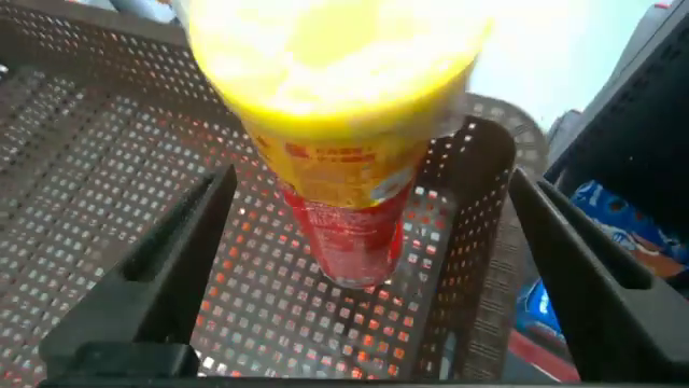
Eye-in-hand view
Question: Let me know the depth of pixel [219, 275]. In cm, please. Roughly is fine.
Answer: About 29 cm.

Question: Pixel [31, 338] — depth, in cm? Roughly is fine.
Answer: About 27 cm.

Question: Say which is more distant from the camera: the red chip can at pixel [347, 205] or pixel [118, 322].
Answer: The red chip can at pixel [347, 205].

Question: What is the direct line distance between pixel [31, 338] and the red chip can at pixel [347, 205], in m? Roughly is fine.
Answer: About 0.32 m.

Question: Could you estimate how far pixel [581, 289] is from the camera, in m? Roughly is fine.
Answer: About 0.09 m.

